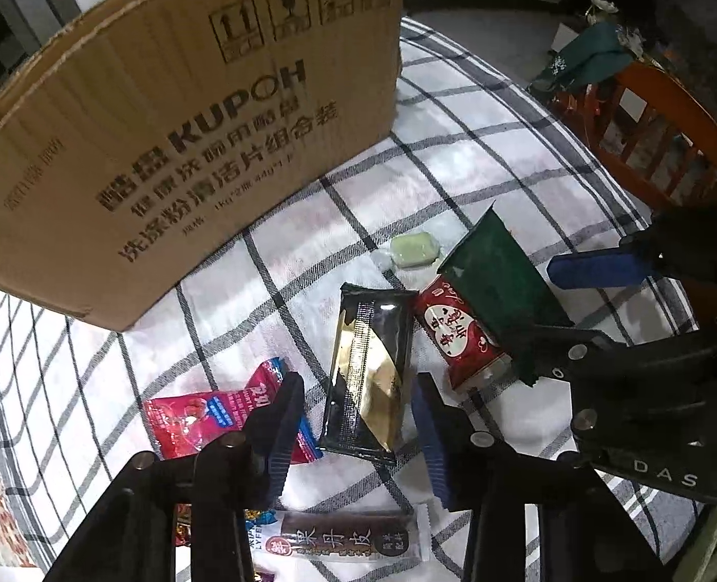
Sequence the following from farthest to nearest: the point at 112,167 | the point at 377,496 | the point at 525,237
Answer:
the point at 525,237, the point at 377,496, the point at 112,167

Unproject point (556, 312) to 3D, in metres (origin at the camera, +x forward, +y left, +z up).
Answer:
(0.155, -0.113, -0.011)

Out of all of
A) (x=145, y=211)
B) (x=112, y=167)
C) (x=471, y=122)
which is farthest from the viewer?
(x=471, y=122)

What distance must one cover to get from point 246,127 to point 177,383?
145 mm

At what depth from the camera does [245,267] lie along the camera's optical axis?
0.589 ft

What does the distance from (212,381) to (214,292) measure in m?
0.052

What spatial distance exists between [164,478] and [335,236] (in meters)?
0.152

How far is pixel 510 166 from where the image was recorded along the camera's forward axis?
0.198m

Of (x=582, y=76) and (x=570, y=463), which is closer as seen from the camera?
(x=570, y=463)

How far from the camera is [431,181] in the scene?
0.194m

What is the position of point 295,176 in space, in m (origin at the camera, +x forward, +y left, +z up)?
(0.176, 0.037, 0.068)

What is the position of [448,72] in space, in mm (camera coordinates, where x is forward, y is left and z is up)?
(233, -83, 203)

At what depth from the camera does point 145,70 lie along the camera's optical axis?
6.6 centimetres

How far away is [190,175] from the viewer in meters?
0.120

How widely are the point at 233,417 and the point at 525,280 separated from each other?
16.3cm

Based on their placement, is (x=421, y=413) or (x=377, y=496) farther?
(x=377, y=496)

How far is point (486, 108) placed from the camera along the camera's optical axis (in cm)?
21.7

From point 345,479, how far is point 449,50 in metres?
0.375

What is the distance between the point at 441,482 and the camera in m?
0.071

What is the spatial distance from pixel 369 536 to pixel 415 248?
0.155 m

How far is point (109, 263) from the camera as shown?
11.8 centimetres

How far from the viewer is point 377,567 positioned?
0.408ft

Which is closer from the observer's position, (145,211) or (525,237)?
(145,211)
